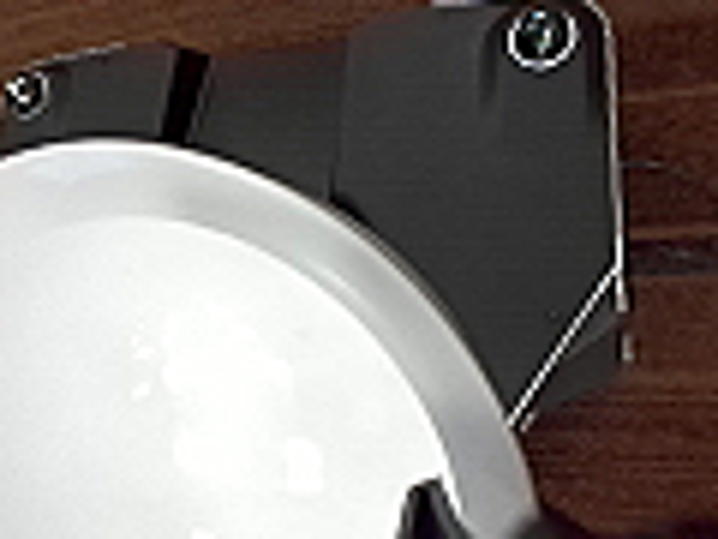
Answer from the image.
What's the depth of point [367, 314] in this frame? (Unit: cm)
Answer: 13.1 cm
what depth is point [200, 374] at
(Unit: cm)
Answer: 15.0 cm
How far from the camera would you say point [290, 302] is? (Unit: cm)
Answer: 13.8 cm
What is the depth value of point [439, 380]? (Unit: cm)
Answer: 13.0 cm
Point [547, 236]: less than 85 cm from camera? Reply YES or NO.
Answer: YES
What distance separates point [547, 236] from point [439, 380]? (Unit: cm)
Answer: 29.8 cm
